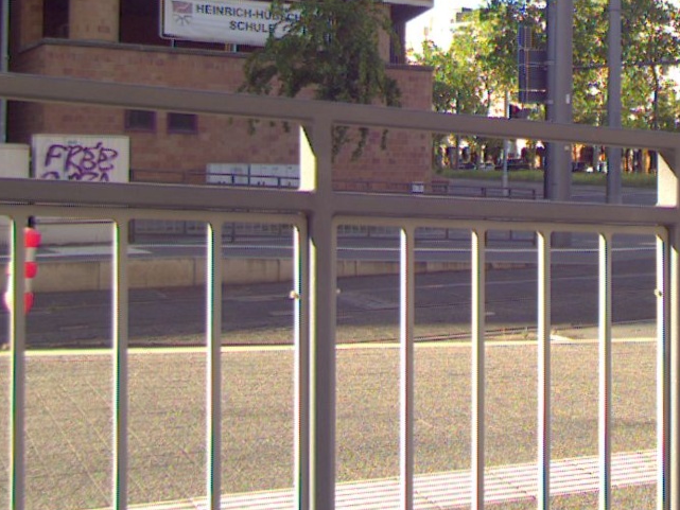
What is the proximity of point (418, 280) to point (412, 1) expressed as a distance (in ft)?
79.8

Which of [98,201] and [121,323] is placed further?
[98,201]

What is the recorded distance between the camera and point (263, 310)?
9.54 metres

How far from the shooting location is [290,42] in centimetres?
2659

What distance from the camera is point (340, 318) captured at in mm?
8886

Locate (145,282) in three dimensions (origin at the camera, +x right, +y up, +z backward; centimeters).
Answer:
(-200, -25, -1140)

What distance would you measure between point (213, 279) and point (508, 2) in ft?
194

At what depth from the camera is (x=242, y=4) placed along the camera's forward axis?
31165 millimetres

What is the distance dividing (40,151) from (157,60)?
55.7ft

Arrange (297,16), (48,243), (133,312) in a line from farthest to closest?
(297,16) → (48,243) → (133,312)

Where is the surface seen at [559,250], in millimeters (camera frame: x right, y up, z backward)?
(3145, 47, -14691)

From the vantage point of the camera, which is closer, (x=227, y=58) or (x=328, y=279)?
(x=328, y=279)

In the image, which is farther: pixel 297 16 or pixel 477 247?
pixel 297 16

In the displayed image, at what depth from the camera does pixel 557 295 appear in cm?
1019

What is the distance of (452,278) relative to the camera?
1171 centimetres

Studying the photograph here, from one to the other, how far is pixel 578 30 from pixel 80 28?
143 ft

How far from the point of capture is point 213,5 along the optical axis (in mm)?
30832

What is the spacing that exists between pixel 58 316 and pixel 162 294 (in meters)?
1.69

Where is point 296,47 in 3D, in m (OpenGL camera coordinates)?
(-1.12, 5.27, -27.56)

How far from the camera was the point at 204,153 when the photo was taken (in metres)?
30.9

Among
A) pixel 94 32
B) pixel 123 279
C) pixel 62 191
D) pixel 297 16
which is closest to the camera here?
pixel 123 279

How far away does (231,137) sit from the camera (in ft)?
103

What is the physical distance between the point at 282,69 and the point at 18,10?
9.65 meters
